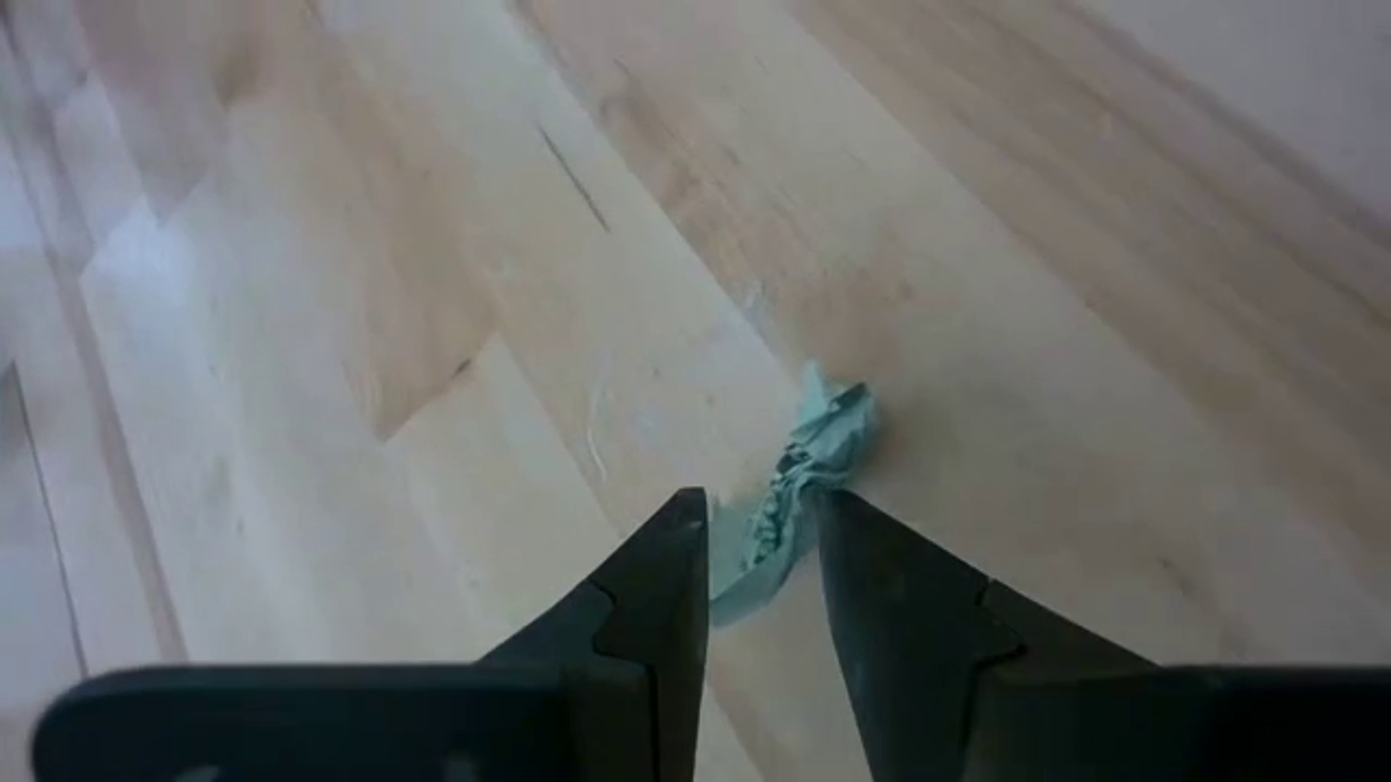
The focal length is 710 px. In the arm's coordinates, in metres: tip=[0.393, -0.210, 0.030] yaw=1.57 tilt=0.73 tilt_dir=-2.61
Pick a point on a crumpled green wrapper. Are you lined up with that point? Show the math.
Crumpled green wrapper: at (794, 483)
Where the gripper would land if it went straight down: (783, 524)
Error right in the picture ≈ 0.002 m
Error up in the picture ≈ 0.007 m
Picture right, in the arm's axes = (cos(yaw), sin(yaw)) = (cos(1.57), sin(1.57)) = (0.001, 1.000)
Picture up, in the arm's axes = (-sin(yaw), cos(yaw)) = (-1.000, 0.001)
Move = error right × picture right + error up × picture up = 0.002 × (0.001, 1.000) + 0.007 × (-1.000, 0.001) = (-0.007, 0.002) m
New position = tip + move = (0.393, -0.210) + (-0.007, 0.002) = (0.386, -0.208) m
Distance to move = √((-0.007)² + 0.002²) = 0.007 m
Lined up (within 0.02 m)? 0.007 < 0.02, so yes
